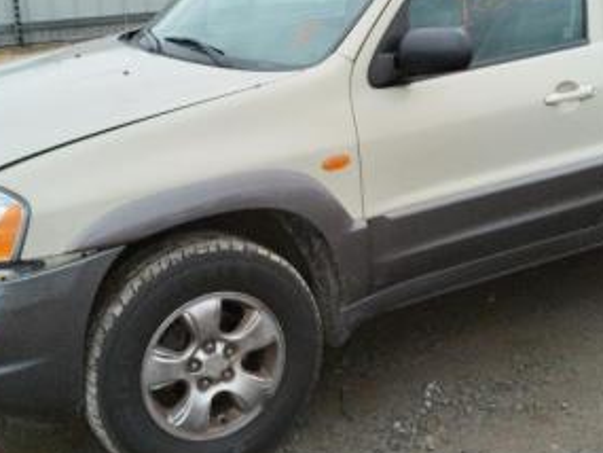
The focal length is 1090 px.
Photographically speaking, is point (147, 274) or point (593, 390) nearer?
point (147, 274)

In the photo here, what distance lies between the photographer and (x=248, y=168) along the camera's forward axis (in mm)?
3367

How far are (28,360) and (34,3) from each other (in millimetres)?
10355

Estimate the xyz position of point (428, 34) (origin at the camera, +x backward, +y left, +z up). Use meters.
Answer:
(-3.47, -0.41, 0.61)

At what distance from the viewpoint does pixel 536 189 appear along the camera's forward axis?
155 inches

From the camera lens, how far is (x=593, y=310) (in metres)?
4.72

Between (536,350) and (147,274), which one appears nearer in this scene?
(147,274)

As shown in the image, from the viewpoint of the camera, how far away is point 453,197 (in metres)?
3.77

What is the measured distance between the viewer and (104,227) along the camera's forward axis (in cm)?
316

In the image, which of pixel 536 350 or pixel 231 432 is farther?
pixel 536 350

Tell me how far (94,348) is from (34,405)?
235mm

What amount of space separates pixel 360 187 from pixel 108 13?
10.3 metres

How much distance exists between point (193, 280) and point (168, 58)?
104 centimetres

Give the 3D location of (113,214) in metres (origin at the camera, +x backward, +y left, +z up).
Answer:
(-3.17, 0.54, 0.03)

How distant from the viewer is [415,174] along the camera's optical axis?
12.1 ft

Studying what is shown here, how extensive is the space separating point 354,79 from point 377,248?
0.58m

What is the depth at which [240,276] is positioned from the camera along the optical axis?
11.1 ft

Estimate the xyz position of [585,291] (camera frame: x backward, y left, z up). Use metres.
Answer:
(-4.93, -1.29, -0.29)

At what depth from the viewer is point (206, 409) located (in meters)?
3.45

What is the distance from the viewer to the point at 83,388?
3.28m

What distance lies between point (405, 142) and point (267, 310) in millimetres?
720
